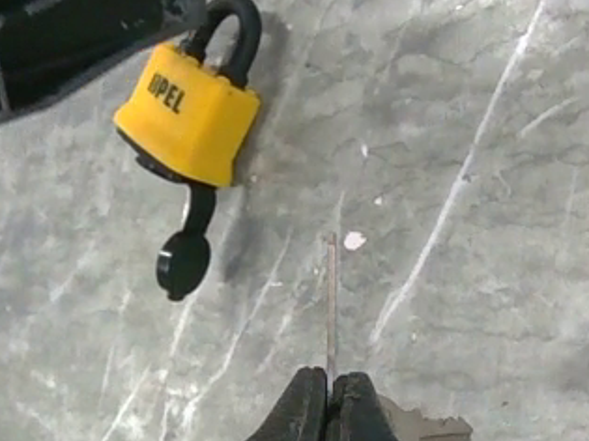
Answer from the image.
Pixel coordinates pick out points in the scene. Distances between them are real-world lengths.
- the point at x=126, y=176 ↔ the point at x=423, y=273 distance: 15.5 centimetres
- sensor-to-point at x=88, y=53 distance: 22.5 centimetres
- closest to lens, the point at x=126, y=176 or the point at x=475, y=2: The point at x=475, y=2
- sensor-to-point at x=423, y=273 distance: 23.9 centimetres
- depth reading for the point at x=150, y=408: 32.0 centimetres
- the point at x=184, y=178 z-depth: 28.8 centimetres
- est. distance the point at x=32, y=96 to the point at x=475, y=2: 12.4 centimetres
